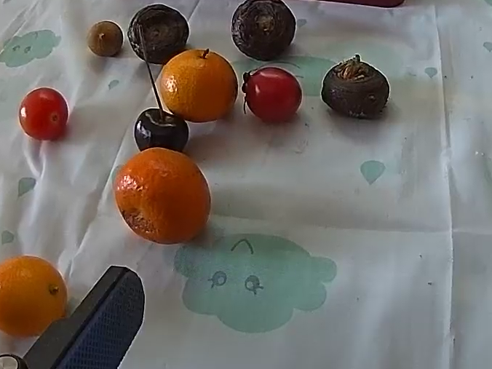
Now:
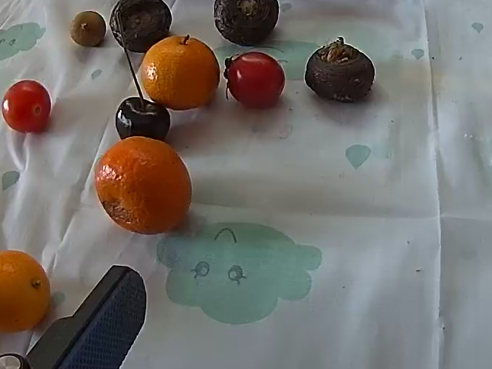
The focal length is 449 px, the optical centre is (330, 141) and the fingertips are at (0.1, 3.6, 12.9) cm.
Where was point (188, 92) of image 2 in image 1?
[207, 105]
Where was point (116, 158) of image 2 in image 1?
[137, 169]
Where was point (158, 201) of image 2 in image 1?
[178, 212]
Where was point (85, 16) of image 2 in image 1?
[102, 26]
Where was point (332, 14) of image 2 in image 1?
[347, 30]
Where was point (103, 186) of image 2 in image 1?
[123, 196]
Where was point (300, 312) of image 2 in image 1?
[314, 323]
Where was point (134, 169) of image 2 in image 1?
[155, 180]
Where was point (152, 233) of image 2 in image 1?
[170, 243]
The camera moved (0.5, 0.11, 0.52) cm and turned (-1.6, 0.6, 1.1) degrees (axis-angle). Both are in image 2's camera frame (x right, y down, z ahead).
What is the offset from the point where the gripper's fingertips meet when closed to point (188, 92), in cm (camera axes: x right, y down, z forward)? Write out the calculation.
Same point in image 1: (207, 105)
Lens distortion: too large to triangulate
Estimated depth: about 20.7 cm
Right of the camera: about -6.8 cm
Down from the camera: about -2.4 cm
From the fingertips = (right, down, depth) - fingertips = (-6.8, -2.4, 20.7) - (0.1, 3.6, 12.9) = (-6.9, -6.0, 7.8) cm
Would closing now pinch that exact spot? no
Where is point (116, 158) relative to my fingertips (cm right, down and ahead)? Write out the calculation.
Same point in image 1: (137, 169)
Lens distortion: too large to triangulate
Estimated depth: about 16.4 cm
Right of the camera: about -8.5 cm
Down from the camera: about 0.7 cm
From the fingertips = (right, down, depth) - fingertips = (-8.5, 0.7, 16.4) - (0.1, 3.6, 12.9) = (-8.6, -2.9, 3.5) cm
Would closing now pinch that exact spot? no
